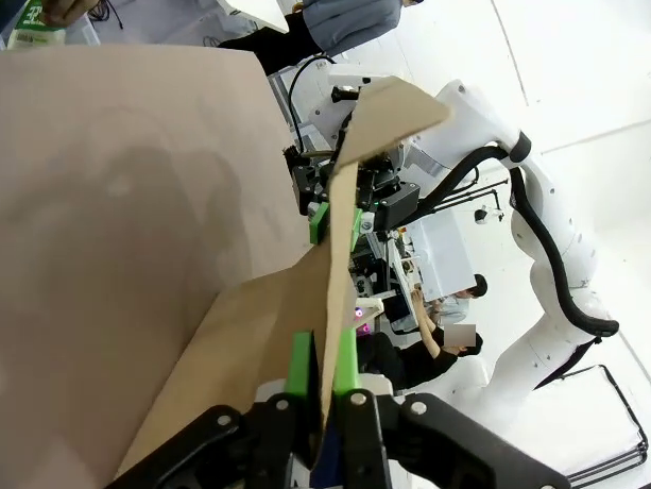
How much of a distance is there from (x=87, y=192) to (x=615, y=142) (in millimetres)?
4583

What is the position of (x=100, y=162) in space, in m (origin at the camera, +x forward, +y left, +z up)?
(0.259, 0.175, 0.064)

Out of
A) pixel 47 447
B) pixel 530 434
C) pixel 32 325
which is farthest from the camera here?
pixel 530 434

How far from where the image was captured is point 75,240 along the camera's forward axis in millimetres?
220

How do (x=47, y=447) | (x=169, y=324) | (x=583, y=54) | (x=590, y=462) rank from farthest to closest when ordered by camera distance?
(x=583, y=54)
(x=590, y=462)
(x=169, y=324)
(x=47, y=447)

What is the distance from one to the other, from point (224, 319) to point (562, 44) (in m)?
4.232

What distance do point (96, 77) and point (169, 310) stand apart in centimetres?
21.2

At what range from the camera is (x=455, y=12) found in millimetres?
3162

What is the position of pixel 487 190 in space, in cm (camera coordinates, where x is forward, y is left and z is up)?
(267.6, -121.0, 40.1)

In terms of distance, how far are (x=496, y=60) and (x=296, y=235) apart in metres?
3.657

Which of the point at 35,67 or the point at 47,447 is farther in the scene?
the point at 35,67

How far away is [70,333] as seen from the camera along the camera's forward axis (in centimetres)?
19.6

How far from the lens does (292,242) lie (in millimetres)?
606

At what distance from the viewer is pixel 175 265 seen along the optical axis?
0.320 meters

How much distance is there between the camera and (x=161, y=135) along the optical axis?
1.143 feet

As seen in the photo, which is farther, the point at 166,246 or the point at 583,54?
the point at 583,54

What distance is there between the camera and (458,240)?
2528 mm

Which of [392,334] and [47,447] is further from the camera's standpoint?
[392,334]

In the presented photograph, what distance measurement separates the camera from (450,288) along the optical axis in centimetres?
249.0

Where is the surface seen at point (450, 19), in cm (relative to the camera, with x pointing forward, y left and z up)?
(320.7, -123.2, 221.5)

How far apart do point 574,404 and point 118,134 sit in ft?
10.250

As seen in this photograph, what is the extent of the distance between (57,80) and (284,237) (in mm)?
399

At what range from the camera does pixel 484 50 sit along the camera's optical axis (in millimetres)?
3262
